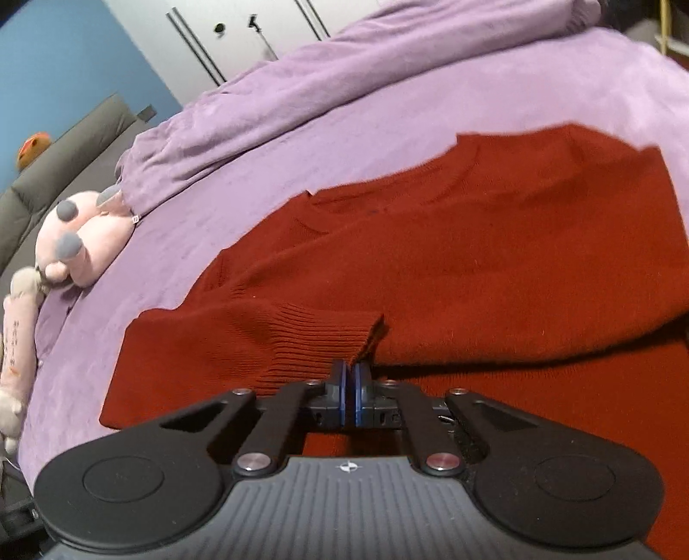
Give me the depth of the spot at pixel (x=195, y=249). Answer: The camera is 438 mm from the spot at pixel (x=195, y=249).
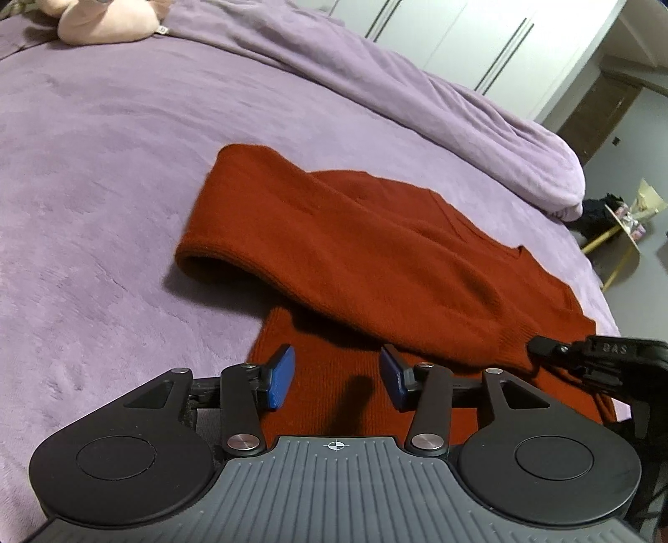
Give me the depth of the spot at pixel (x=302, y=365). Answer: The camera is 155 mm from the spot at pixel (x=302, y=365).
